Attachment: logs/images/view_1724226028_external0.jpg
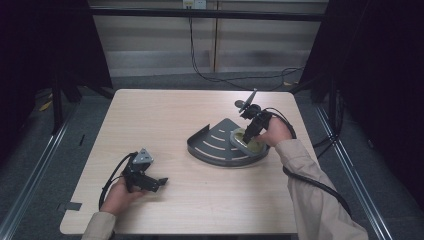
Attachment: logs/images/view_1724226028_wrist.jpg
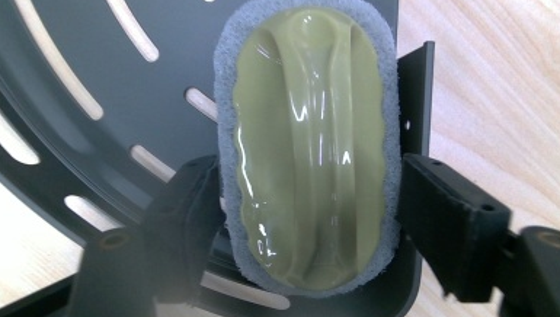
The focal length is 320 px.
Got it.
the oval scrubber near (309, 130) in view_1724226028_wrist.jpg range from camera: 0.091 m.
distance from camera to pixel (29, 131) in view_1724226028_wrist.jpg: 0.155 m.
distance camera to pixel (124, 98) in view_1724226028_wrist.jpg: 0.156 m.
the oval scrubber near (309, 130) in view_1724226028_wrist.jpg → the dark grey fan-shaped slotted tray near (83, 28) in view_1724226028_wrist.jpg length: 0.131 m.
